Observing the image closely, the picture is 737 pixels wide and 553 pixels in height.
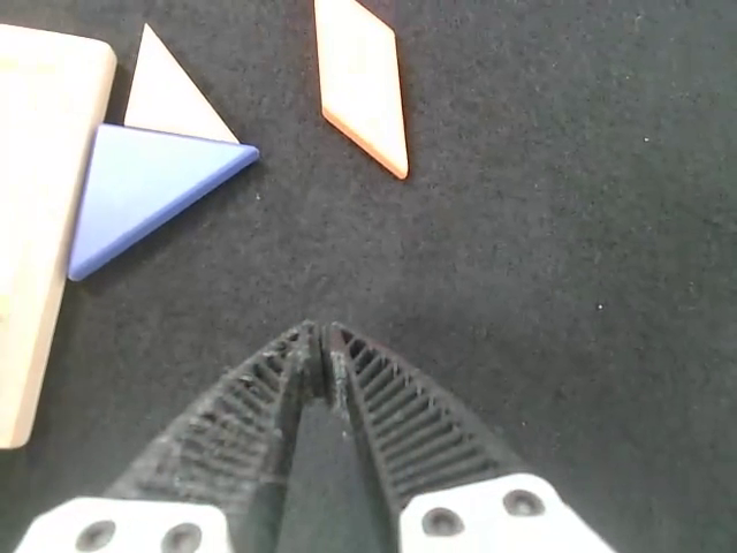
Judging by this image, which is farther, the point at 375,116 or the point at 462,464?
the point at 375,116

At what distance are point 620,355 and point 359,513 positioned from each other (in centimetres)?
9.6

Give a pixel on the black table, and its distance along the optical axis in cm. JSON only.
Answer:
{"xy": [553, 230], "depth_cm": 17.5}

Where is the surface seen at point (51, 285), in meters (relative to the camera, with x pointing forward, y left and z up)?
(0.153, 0.090, -0.005)

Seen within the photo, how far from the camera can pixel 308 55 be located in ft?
0.58

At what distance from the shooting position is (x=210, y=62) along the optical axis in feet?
0.57

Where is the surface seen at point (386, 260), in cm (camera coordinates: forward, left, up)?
(16.8, -0.8, 0.2)

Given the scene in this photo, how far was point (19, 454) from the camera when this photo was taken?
151 mm

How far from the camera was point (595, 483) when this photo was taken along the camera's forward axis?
0.16 meters

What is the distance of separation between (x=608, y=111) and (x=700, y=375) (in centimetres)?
9.4

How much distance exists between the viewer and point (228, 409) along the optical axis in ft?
0.32

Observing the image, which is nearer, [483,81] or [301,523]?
[301,523]

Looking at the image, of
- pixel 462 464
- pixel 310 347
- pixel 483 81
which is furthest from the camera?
pixel 483 81

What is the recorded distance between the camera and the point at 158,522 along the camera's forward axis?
72mm

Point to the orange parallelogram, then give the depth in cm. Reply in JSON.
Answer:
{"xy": [363, 81], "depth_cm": 17.3}

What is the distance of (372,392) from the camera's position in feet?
0.34

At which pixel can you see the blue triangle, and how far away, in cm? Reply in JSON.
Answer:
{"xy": [139, 190], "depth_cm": 15.6}

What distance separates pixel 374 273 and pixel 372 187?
29 mm

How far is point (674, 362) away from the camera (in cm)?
17.2

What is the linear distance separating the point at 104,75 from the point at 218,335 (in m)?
0.09
